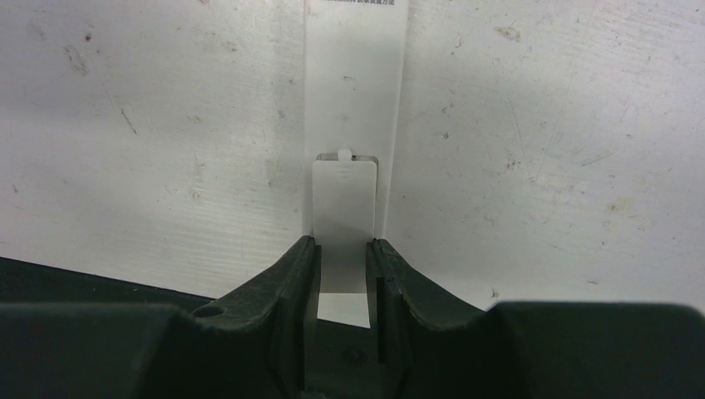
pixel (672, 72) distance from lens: 5.7 inches.
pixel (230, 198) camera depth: 6.7 inches.
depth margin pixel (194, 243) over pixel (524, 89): 1.3 inches.
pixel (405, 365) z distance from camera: 2.6 inches.
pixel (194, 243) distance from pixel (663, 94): 8.6 inches.
